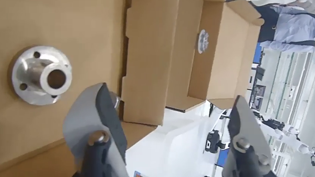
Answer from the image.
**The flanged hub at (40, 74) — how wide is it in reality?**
57mm

